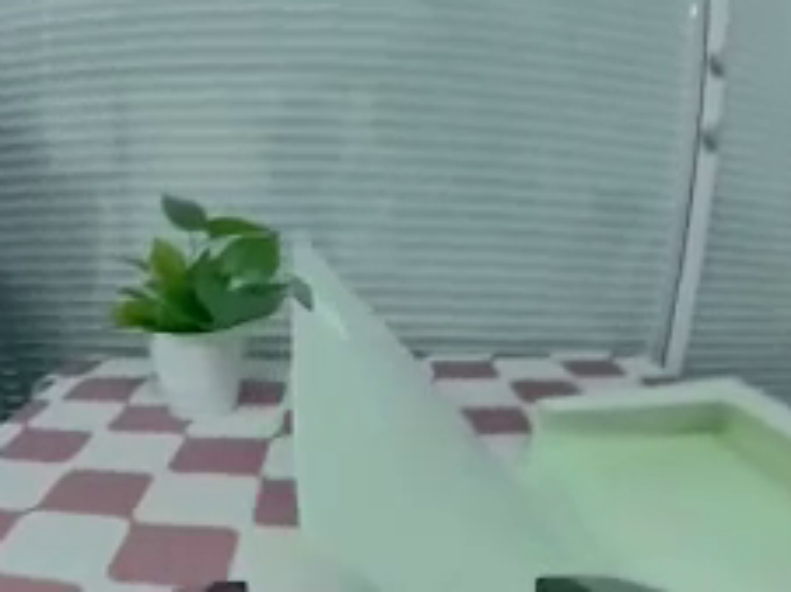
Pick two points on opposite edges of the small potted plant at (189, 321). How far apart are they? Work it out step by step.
Actual span ≈ 18.6 cm
Endpoints: (161, 383), (239, 218)
Apparent span = sqrt((239 - 161)^2 + (383 - 218)^2) = 183 px
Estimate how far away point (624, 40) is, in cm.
64.2
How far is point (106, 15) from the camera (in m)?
0.569
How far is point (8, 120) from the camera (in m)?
0.594
